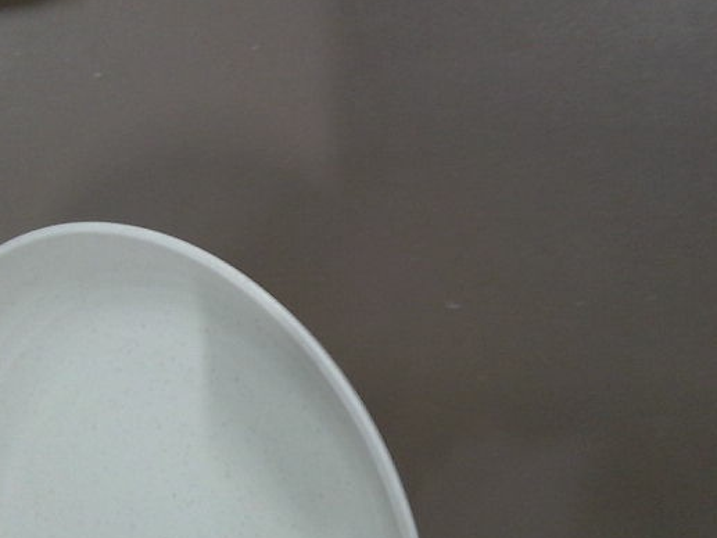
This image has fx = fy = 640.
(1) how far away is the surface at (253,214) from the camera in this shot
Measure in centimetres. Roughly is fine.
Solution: 24
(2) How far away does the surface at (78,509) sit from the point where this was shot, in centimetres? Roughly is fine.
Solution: 21
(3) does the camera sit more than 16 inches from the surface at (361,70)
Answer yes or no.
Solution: no
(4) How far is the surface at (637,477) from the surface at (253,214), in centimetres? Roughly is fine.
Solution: 16
